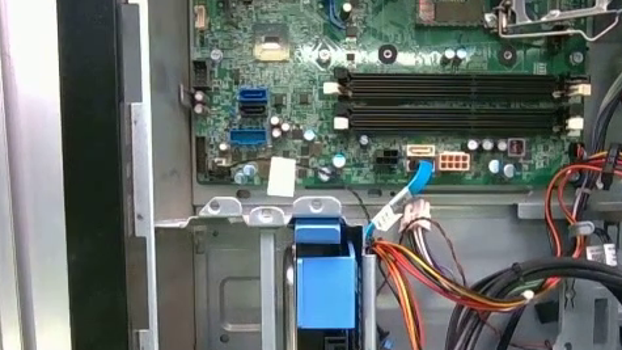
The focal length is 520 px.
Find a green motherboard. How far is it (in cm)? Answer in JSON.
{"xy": [351, 59], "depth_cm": 32.3}
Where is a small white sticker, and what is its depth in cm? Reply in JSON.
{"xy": [284, 168], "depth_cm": 27.8}
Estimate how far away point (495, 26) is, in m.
0.323
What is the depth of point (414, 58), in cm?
32.5
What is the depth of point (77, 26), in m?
0.165
